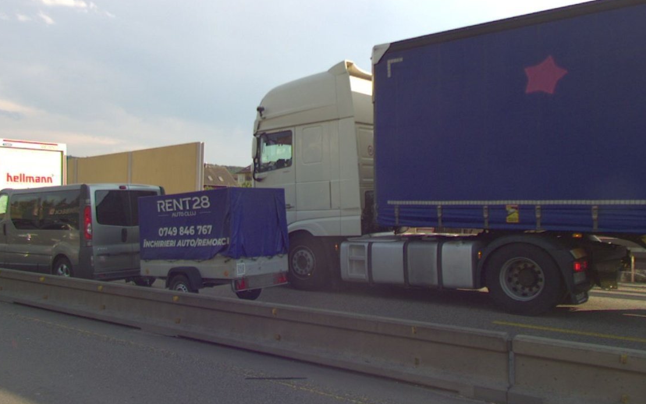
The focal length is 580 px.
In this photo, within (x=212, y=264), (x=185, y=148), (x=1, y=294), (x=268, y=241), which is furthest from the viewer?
(x=185, y=148)

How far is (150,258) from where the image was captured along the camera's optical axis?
9403 mm

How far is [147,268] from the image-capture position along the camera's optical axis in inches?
370

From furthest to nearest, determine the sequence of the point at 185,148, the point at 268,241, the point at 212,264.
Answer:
the point at 185,148, the point at 212,264, the point at 268,241

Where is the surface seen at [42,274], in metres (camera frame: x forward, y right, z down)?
(9.85, -4.98, 1.26)

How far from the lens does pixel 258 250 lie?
7.43 m

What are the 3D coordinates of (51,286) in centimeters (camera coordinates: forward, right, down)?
(825, -402, 122)

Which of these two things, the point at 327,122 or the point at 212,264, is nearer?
the point at 212,264

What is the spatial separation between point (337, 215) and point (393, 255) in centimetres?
121

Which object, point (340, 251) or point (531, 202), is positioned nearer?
point (531, 202)

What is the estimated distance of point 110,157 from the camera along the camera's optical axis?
92.8 feet

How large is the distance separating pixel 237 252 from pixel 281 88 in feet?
13.9

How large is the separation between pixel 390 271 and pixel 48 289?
5.24 m

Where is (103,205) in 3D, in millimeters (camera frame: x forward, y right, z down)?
(8898, -3473, 56)

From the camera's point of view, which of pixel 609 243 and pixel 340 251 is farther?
pixel 340 251

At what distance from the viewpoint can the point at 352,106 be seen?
9.76 metres

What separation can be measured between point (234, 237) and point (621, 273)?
5.10m

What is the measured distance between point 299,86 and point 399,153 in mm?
2420

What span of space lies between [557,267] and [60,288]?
694 cm

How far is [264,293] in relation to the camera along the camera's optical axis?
8879 mm

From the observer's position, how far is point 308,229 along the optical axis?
26.3ft

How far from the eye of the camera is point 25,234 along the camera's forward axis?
33.7 feet

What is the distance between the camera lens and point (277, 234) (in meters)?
7.44
